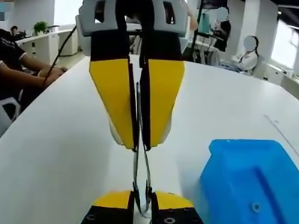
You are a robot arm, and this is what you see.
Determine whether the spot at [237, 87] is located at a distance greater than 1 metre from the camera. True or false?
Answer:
false
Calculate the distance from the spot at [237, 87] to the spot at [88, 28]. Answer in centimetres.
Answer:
The real-world distance between the spot at [237, 87] and the spot at [88, 28] is approximately 56.0 centimetres.
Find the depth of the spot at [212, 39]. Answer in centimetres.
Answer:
In this image, the depth of the spot at [212, 39] is roughly 195.7 centimetres.
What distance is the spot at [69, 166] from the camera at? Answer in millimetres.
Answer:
The camera is separated from the spot at [69, 166] by 159 millimetres.
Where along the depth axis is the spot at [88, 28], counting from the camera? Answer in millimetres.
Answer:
The spot at [88, 28] sits 82 millimetres from the camera.
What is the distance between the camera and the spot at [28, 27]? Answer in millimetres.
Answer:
The spot at [28, 27] sits 3029 millimetres from the camera.
